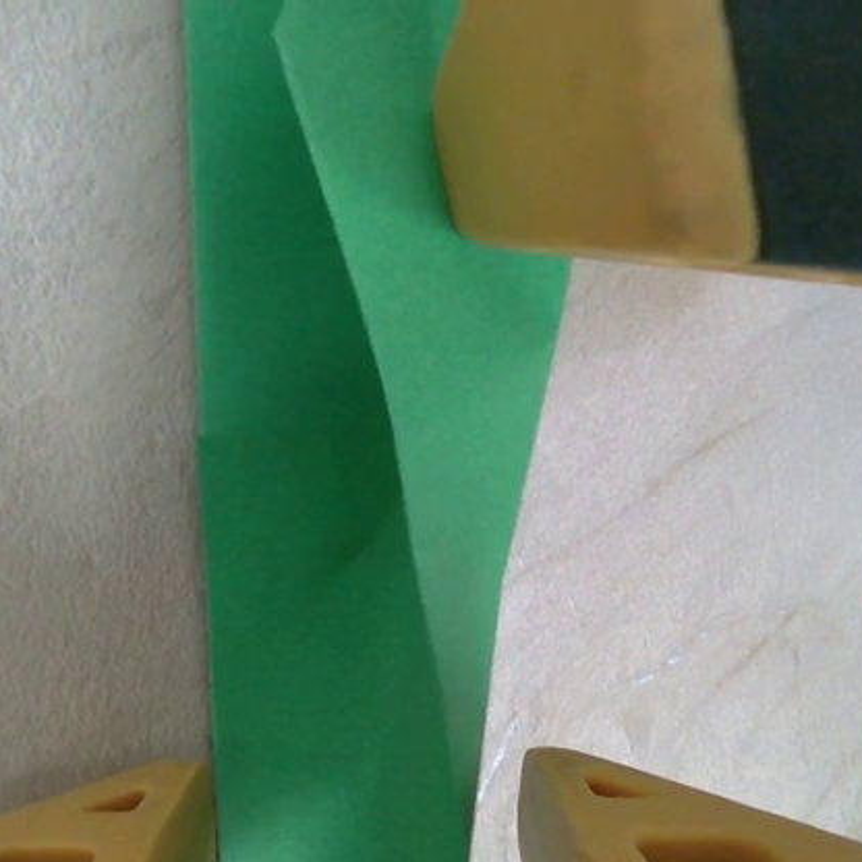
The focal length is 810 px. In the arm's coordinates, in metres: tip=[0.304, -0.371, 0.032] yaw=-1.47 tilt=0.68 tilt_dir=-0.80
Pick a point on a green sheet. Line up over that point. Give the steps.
Green sheet: pixel (363, 765)
Where the gripper would land: (326, 765)
Gap right in the image: about 0.005 m
Gap up in the image: about -0.001 m
Image right, in the arm's axes = (cos(yaw), sin(yaw)) = (cos(-1.47), sin(-1.47)) = (0.101, -0.995)
Image up, in the arm's axes = (-sin(yaw), cos(yaw)) = (0.995, 0.101)
Move = gap right * image right + gap up * image up = 0.005 * (0.101, -0.995) + (-0.001) * (0.995, 0.101) = (0.000, -0.005) m
Goal = tip + move = (0.304, -0.371) + (0.000, -0.005) = (0.304, -0.376) m
Distance to move = sqrt(0.000^2 + (-0.005)^2) = 0.005 m
Lined up already (within 0.02 m)? 0.005 < 0.02, so yes
